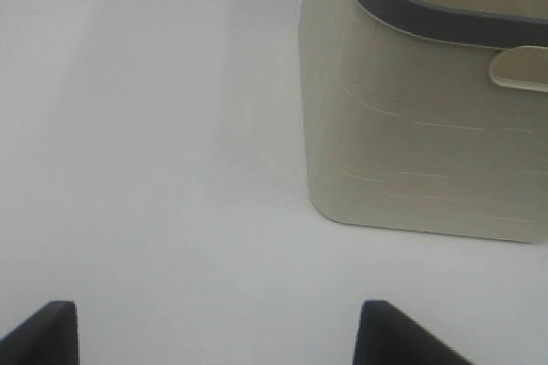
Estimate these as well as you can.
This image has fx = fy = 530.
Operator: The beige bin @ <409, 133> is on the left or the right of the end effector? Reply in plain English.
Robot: Relative to my fingers, the beige bin @ <409, 133> is on my right.
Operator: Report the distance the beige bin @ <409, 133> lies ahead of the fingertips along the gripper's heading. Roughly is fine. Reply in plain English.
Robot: Along the gripper's pointing direction, the beige bin @ <409, 133> lies ahead of the fingertips by 257mm.
